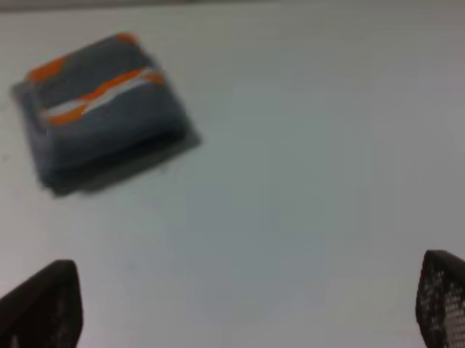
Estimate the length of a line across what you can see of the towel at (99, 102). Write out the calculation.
True span ≈ 16.7 cm
Opposite edges: (27, 131), (163, 78)
Span in the image = sqrt((163 - 27)^2 + (131 - 78)^2) = 146 px
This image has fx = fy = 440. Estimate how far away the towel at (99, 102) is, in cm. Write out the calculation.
Depth = focal length * true span / span in the image = 440 * 16.7 / 146 = 50.3 cm
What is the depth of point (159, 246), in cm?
43.9
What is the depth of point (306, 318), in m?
0.395
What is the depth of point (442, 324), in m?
0.116
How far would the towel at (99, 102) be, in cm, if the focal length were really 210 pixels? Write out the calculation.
Depth = focal length * true span / span in the image = 210 * 16.7 / 146 = 24.0 cm
